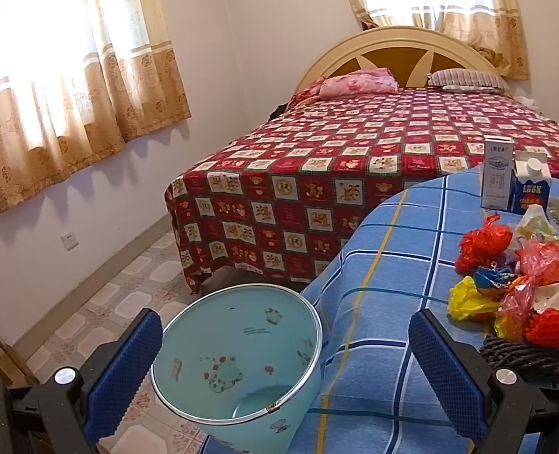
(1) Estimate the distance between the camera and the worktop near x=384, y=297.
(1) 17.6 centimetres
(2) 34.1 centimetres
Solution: 2
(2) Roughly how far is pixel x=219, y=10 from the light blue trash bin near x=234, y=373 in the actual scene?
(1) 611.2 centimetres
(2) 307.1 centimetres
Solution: 2
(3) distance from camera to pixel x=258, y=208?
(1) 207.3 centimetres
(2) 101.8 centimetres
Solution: 2
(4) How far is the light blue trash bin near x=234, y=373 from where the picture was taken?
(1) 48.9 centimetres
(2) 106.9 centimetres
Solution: 1
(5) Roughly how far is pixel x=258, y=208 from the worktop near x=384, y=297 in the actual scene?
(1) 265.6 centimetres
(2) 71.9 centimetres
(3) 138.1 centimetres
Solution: 2
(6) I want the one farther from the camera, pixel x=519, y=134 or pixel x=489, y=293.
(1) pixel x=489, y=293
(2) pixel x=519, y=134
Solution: 2
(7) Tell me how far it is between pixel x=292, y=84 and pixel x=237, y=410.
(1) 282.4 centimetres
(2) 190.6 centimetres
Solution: 1
